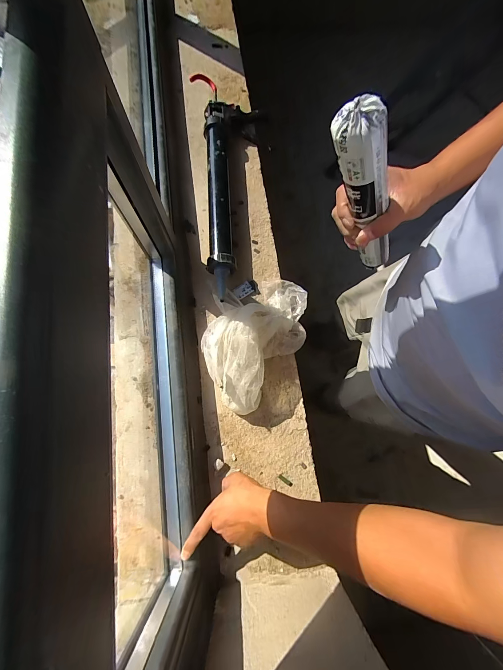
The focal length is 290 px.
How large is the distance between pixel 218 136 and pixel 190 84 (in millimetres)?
184

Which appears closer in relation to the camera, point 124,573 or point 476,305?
point 476,305

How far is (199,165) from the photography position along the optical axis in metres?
0.72

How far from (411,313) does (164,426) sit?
1.421 ft

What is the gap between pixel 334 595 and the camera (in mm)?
434

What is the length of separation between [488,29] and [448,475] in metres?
1.62

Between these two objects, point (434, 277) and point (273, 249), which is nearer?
point (434, 277)

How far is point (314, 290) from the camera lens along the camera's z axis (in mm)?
1413

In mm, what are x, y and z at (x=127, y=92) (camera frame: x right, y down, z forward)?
(-336, -659, 775)

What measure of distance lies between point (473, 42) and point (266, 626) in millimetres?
1631

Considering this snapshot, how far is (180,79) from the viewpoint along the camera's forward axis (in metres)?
0.71

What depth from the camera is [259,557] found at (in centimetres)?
51.4

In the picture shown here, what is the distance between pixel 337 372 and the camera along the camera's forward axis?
1.28 metres

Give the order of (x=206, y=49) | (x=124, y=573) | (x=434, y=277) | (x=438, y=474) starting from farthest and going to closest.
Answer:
1. (x=438, y=474)
2. (x=206, y=49)
3. (x=124, y=573)
4. (x=434, y=277)

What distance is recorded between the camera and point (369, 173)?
268mm

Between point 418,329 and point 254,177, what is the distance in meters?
0.56

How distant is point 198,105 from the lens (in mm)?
746

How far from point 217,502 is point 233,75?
100.8 centimetres

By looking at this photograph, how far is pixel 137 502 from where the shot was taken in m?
0.52

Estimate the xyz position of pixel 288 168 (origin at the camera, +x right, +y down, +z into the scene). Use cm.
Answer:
(17.9, -81.2, 139.6)

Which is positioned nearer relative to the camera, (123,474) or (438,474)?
(123,474)

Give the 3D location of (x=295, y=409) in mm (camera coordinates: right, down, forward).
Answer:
(88, 151, 577)

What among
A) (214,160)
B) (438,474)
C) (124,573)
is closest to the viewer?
(124,573)
